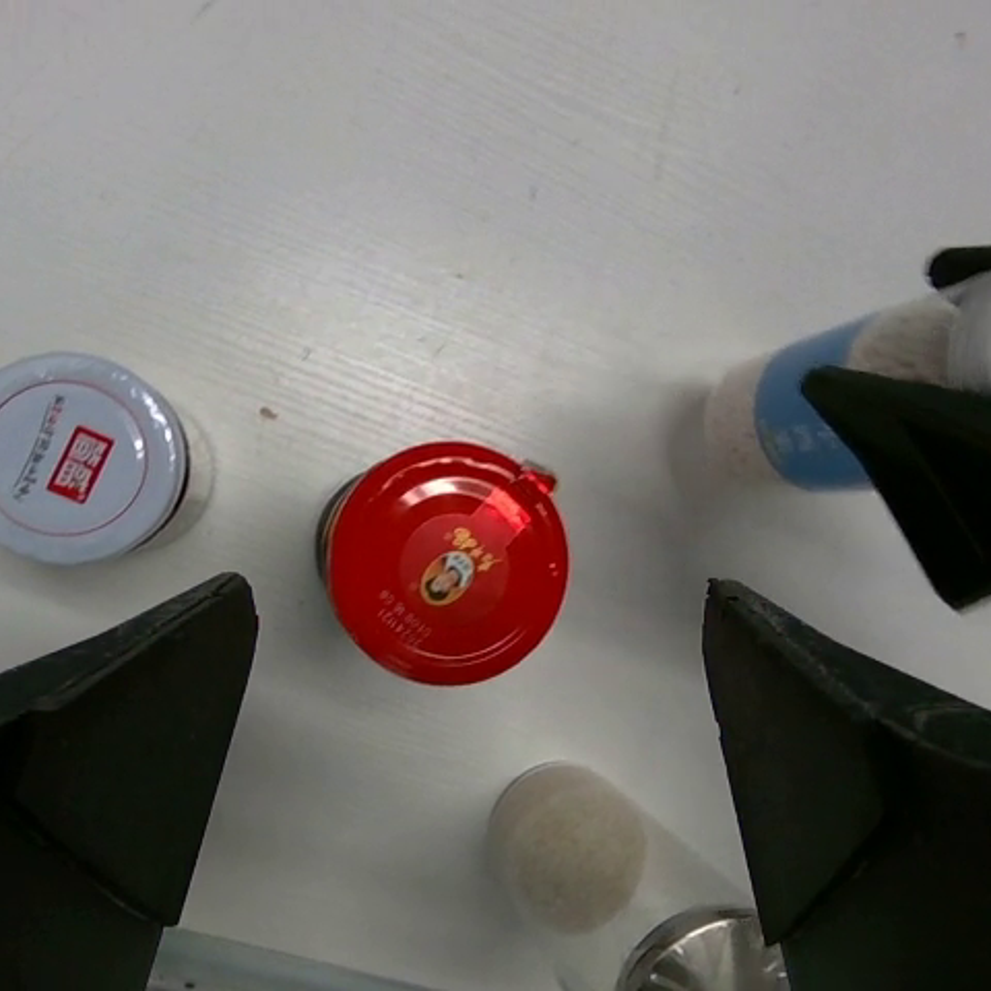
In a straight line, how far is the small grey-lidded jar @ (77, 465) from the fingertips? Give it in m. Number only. 0.142
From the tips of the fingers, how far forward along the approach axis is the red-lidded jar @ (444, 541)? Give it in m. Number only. 0.045
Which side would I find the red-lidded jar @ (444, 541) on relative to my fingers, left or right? left
